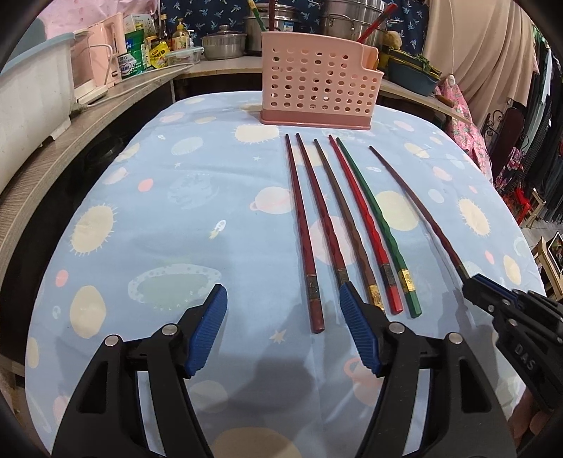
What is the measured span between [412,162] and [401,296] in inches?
8.47

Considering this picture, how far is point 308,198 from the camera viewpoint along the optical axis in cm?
19.8

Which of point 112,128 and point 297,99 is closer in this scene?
point 297,99

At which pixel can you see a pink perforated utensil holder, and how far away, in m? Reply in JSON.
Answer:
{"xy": [316, 84], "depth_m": 0.253}

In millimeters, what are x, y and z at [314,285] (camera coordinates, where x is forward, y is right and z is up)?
(144, 22, -39)

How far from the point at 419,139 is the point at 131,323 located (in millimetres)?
486

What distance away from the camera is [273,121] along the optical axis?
298 millimetres

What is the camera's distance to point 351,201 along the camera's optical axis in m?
0.199

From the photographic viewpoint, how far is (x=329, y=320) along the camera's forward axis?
0.129 metres

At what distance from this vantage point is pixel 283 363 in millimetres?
111

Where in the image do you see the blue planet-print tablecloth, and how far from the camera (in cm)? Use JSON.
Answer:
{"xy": [183, 211], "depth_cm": 18.0}

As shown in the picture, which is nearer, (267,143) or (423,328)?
(423,328)

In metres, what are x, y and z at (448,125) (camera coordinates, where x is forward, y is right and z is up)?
(0.674, 0.744, 0.460)

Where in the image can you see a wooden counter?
[52, 165]

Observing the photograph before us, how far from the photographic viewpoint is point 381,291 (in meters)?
0.142

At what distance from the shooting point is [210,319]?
9.1 centimetres

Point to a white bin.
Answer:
[31,94]

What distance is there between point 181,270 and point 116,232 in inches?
3.42

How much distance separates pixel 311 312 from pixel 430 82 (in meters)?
0.918

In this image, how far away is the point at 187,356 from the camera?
0.063 meters
